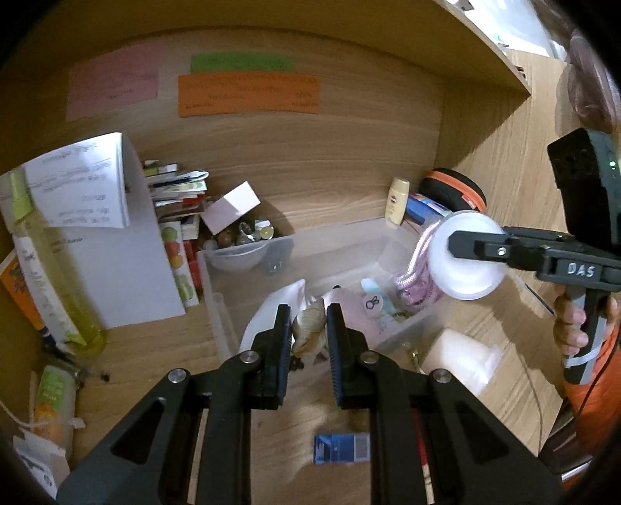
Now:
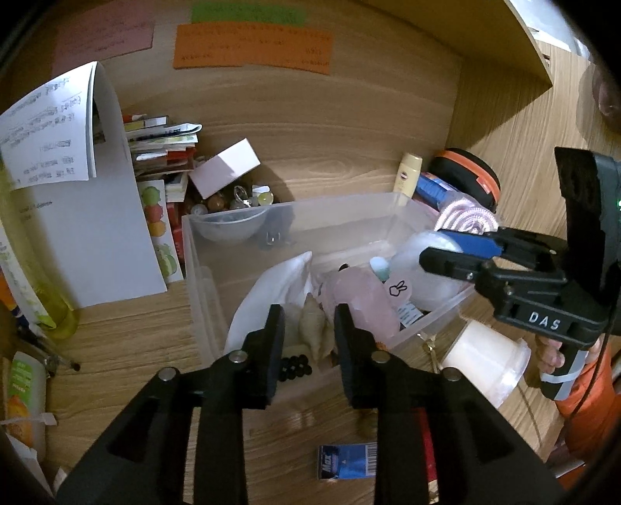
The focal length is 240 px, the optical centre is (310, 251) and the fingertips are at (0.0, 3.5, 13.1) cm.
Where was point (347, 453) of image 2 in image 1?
[338, 441]
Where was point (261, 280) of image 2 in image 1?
[266, 302]
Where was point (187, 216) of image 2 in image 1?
[201, 251]
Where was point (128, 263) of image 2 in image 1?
[152, 291]
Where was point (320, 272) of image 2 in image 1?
[316, 295]
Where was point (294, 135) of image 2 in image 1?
[291, 172]
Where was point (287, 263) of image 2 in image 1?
[287, 287]
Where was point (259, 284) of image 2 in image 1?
[264, 305]
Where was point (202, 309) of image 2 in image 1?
[216, 328]
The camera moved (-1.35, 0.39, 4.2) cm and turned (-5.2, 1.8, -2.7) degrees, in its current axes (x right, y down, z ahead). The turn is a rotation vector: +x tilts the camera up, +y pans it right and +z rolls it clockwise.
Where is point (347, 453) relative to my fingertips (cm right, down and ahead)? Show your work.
Same point in image 1: (338, 441)
Lens distortion: too large to triangulate
Estimated depth ≈ 11.4 cm
Right of the camera ≈ 2.4 cm
Down from the camera ≈ 13.2 cm
Offset = (right, down, depth) - fingertips = (2.4, 13.2, 11.4) - (0.0, 3.5, 13.1) = (2.4, 9.7, -1.7) cm
Between the fingers? no
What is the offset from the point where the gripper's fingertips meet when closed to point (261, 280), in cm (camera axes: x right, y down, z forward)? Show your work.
Same point in image 1: (266, 302)
Lens distortion: small
With the camera's turn undone = (266, 302) rotated by (5.2, -1.8, 2.7) degrees = (257, 278)
Disparity in x = 257 - 261 = -4 px, too small to triangulate
Estimated depth ≈ 14.3 cm
Right of the camera = (x - centre x) * depth / focal length = (261 - 310) * 14.3 / 240 = -2.9 cm
Down from the camera = (y - centre y) * depth / focal length = (280 - 251) * 14.3 / 240 = 1.7 cm
Offset = (right, down, depth) - fingertips = (-2.9, 1.7, 14.3) - (0.0, 3.5, 13.1) = (-2.9, -1.8, 1.2) cm
Between the fingers? no
